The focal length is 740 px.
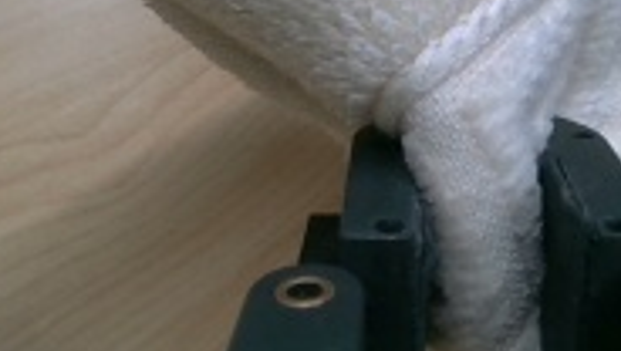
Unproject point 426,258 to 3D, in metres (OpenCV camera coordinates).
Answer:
(0.015, 0.010, 0.090)

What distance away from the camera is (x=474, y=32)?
0.09 m

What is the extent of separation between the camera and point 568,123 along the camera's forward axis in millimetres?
101

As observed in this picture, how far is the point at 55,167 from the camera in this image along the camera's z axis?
24.5cm

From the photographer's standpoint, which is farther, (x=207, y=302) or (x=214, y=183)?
(x=214, y=183)

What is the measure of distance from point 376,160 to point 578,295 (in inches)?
1.17

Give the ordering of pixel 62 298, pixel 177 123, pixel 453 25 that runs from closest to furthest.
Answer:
pixel 453 25 → pixel 62 298 → pixel 177 123

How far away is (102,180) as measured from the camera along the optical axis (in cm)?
24.5

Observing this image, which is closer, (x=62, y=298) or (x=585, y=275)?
(x=585, y=275)

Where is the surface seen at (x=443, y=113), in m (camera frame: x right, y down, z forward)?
(0.017, -0.008, 0.090)

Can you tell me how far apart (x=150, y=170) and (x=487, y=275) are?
17.7 cm

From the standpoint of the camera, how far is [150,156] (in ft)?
0.83

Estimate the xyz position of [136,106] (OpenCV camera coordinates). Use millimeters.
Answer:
(-60, -25, 266)

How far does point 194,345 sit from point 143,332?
1.5 cm

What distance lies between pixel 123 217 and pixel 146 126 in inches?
1.51

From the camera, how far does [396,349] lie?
3.13 inches

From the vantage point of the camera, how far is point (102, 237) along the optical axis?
0.23 metres

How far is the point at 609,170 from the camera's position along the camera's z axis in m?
0.09

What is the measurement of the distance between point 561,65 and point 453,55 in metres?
0.02

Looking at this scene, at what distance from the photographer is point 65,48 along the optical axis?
0.28 meters

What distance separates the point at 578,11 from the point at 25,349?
0.17m

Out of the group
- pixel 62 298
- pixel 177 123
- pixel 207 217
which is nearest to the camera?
pixel 62 298

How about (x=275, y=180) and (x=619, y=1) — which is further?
(x=275, y=180)
